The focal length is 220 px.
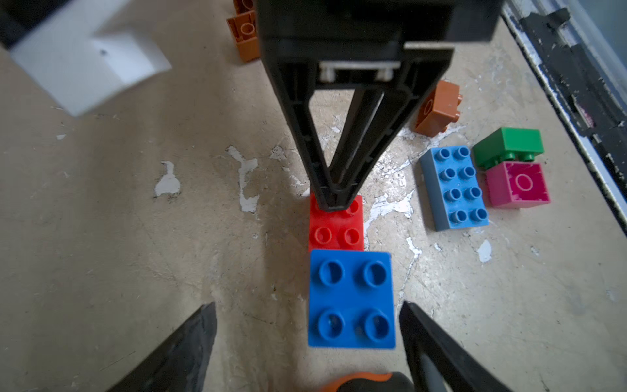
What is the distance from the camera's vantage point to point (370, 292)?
8.3cm

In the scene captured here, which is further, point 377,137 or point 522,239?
point 522,239

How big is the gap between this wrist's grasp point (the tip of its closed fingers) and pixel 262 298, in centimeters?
8.6

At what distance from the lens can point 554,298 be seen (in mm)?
174

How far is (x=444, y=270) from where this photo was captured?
6.97 inches

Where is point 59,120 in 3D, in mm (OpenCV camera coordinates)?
(-235, -63, 204)

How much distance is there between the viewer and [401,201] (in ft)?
0.628

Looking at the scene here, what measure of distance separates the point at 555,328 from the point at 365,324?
7.72 inches

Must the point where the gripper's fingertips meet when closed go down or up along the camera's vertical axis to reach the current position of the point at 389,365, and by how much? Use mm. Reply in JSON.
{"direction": "down", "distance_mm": 67}

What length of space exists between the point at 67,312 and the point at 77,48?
0.196 meters

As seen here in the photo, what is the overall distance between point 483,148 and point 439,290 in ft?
0.401

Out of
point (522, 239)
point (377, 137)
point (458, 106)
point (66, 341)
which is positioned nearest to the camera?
point (377, 137)

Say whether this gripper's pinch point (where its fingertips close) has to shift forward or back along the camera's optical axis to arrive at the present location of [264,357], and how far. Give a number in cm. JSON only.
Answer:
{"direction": "forward", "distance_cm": 6.3}

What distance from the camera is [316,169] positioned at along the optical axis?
0.332 feet

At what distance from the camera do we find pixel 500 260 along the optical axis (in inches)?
7.09

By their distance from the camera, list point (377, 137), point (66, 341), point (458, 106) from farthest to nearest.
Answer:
point (458, 106) > point (66, 341) > point (377, 137)

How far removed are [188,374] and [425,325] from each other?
0.086 m

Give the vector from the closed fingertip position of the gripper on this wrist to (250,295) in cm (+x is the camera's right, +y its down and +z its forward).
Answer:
(-4.7, 2.4, 7.3)

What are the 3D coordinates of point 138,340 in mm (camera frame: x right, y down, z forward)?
(-125, 101, 159)

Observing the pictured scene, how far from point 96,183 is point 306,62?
0.730 ft

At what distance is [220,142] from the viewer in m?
0.202

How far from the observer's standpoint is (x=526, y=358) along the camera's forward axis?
162 millimetres

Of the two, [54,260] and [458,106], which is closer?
[54,260]

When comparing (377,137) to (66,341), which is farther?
(66,341)

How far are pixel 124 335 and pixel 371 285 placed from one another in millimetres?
188

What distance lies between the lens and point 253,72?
22.3 centimetres

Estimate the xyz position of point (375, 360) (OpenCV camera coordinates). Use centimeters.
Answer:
(4.6, 11.4, 15.9)
